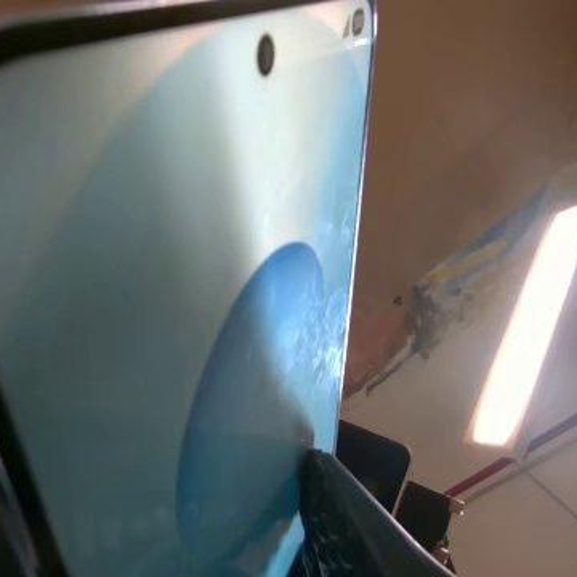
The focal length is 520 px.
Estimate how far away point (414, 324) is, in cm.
282.6
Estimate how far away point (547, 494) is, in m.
2.088
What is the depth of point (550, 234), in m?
1.980
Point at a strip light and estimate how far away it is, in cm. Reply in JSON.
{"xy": [518, 361], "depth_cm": 187.1}
